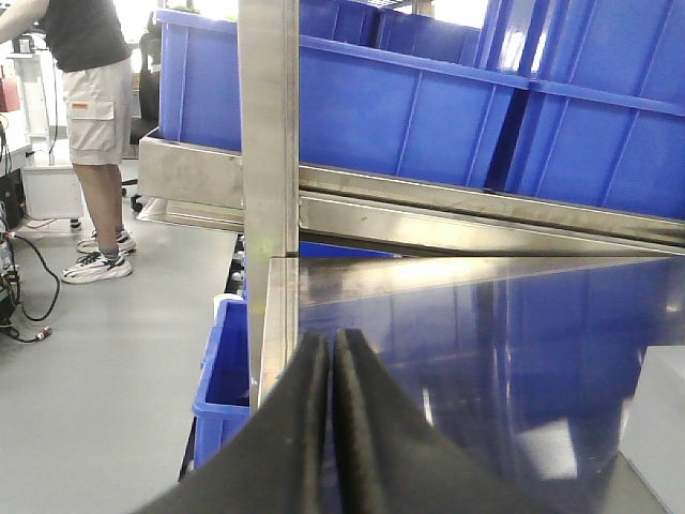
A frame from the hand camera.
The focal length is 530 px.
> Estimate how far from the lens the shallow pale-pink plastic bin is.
I can't see the shallow pale-pink plastic bin here.
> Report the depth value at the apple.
I don't see any apple in this image.
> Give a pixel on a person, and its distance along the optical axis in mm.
(94, 107), 1878 mm
